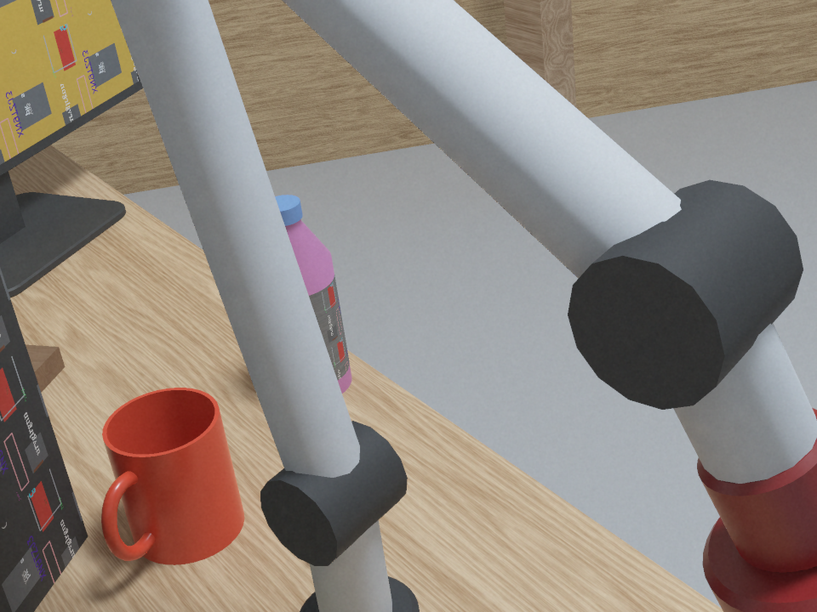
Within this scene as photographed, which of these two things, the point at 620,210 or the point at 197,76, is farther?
the point at 197,76

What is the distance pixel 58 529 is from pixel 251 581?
0.474 feet

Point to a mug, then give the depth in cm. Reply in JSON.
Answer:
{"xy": [172, 485], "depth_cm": 81.7}

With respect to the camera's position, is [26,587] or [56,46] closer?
[26,587]

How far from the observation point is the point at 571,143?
0.42 meters

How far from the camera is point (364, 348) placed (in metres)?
2.66

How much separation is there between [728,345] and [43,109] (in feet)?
3.66

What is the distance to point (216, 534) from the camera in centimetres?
85.1

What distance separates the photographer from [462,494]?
34.72 inches

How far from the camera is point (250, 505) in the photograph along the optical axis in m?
0.90

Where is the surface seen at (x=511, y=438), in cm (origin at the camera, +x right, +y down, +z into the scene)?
(19.7, 25.4, 231.9)

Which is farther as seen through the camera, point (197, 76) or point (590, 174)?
point (197, 76)

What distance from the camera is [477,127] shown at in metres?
0.43

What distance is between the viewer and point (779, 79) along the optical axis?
3.68 m

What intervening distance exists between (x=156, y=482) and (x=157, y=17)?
35.8cm

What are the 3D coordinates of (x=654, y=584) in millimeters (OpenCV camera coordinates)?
(159, 180, 781)

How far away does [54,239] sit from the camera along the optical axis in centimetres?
132.3

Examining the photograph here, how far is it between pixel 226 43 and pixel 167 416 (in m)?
2.65
